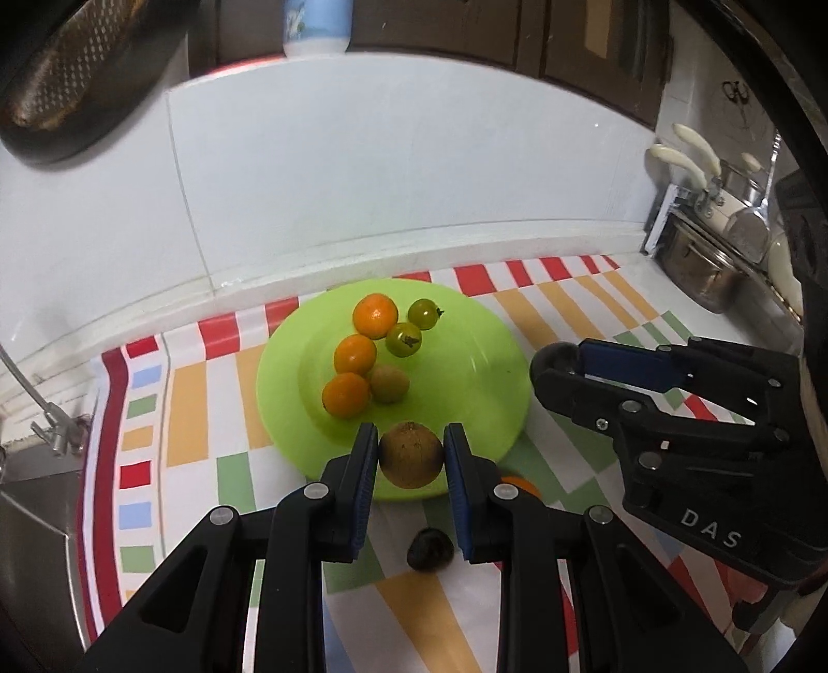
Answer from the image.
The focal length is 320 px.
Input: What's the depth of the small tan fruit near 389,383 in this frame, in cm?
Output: 23 cm
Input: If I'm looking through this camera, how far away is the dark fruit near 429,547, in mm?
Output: 154 mm
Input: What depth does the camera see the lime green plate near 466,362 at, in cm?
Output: 27 cm
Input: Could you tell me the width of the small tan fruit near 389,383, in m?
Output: 0.03 m
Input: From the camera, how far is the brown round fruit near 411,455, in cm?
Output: 11 cm
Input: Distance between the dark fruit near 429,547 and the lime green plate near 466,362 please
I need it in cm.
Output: 16 cm
